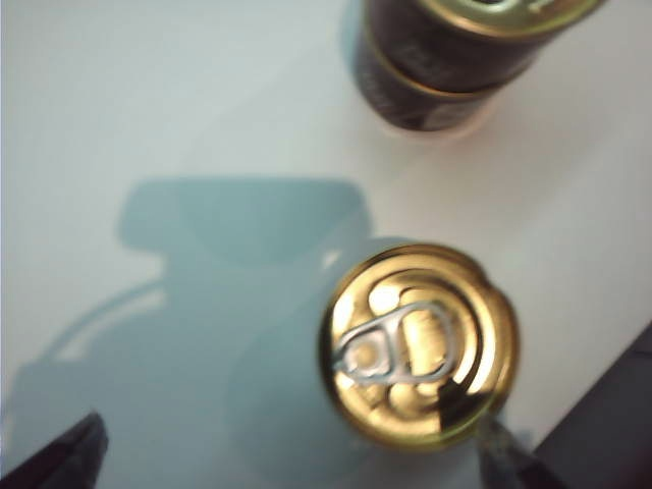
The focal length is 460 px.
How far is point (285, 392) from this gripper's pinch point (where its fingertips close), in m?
0.065

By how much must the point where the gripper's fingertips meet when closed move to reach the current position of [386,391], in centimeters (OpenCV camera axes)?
(2.3, 0.1, 2.9)

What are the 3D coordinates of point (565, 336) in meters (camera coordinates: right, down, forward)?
(0.081, 0.032, 0.162)

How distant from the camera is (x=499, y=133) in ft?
0.543

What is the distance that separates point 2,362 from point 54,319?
2.2 centimetres

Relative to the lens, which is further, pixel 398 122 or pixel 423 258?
pixel 398 122

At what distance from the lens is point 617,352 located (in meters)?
0.163

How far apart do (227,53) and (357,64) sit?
0.046 m

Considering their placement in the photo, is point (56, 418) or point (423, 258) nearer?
point (423, 258)

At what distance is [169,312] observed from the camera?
158 millimetres

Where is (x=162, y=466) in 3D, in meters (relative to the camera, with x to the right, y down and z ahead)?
(-0.057, 0.074, 0.155)

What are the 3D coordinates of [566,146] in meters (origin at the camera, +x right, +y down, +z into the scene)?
(0.083, -0.036, 0.166)

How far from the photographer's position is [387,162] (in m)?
0.164

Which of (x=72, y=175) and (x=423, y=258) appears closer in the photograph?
(x=423, y=258)

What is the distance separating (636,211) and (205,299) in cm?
15.5

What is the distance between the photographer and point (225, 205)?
161 millimetres

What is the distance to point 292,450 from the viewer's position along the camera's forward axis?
6.18 inches

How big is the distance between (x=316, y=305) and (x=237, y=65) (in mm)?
89

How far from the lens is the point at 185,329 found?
0.158m

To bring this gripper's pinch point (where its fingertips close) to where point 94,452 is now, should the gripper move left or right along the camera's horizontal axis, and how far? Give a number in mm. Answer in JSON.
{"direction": "left", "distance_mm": 38}

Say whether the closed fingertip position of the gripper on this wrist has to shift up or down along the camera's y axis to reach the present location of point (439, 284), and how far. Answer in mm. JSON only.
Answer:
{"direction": "up", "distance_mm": 27}

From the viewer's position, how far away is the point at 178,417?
0.156 metres

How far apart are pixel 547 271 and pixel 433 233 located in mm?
42

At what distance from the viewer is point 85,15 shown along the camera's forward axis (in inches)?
6.45

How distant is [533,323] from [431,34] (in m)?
0.107
